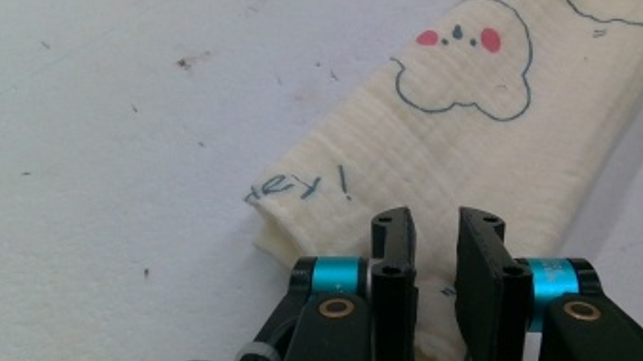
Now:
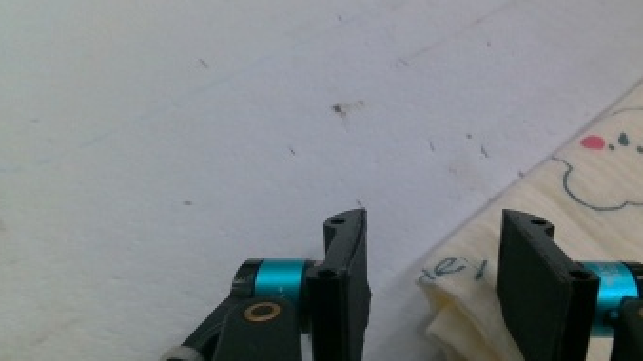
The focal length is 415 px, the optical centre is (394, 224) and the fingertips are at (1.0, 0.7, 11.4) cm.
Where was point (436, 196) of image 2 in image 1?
[281, 124]
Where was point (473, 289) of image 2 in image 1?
[298, 209]
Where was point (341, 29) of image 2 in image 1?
out of view
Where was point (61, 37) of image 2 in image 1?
out of view
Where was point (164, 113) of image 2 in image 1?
[4, 96]
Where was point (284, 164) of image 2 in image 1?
[126, 122]
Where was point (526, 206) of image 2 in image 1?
[360, 114]
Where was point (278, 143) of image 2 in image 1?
[121, 104]
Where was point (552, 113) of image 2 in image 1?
[408, 27]
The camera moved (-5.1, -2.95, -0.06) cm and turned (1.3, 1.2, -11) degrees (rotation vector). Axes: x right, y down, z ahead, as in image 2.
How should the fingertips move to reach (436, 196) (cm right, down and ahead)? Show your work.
Match in image 1: (281, 124)
Lens distortion: small
With the camera's turn undone = (281, 124) rotated by (-1.3, -1.2, 11) degrees = (293, 113)
Parallax in x = 293 - 436 = -143 px
Pixels from centre = 293 - 394 = -101 px
Depth = (focal length · move right - pixels from centre · move ahead) / parallax = (415 · (-5.1) - (-101) · (-0.06)) / (-143) = (-2116.5 - 6.06) / (-143) = -2122.56 / (-143) = 14.8 cm
Right of the camera = (x - centre x) · depth / focal length = (436 - 394) · 14.8 / 415 = 1.5 cm
Down from the camera = (y - centre y) · depth / focal length = (196 - 224) · 14.8 / 415 = -1.0 cm
From the fingertips = (right, down, depth) - fingertips = (1.5, -1.0, 14.8) - (1.0, 0.7, 11.4) = (0.5, -1.7, 3.4) cm
Between the fingers? no
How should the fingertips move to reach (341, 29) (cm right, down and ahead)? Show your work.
Match in image 1: out of view, so can't triangulate
Estimated depth ≈ 18.7 cm
Right of the camera = (x - centre x) · depth / focal length = (341 - 394) · 18.7 / 415 = -2.4 cm
Down from the camera = (y - centre y) · depth / focal length = (29 - 224) · 18.7 / 415 = -8.8 cm
From the fingertips = (right, down, depth) - fingertips = (-2.4, -8.8, 18.7) - (1.0, 0.7, 11.4) = (-3.4, -9.5, 7.3) cm
Between the fingers? no
